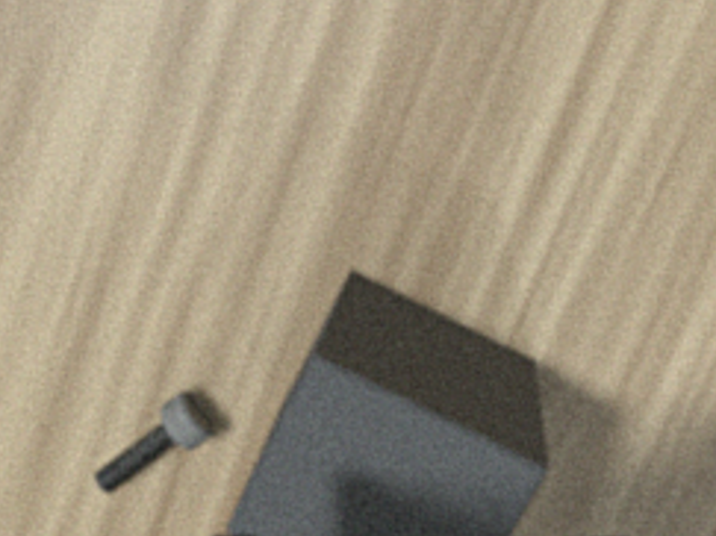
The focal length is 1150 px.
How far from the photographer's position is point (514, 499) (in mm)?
188

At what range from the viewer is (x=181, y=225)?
237 millimetres

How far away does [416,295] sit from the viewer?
235 mm

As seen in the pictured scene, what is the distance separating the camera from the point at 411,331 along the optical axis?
0.711 ft

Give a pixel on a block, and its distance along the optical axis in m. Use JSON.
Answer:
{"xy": [399, 457], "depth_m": 0.188}

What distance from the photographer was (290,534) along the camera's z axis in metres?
0.19

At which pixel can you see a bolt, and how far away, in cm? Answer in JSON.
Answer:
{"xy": [160, 440], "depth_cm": 24.1}
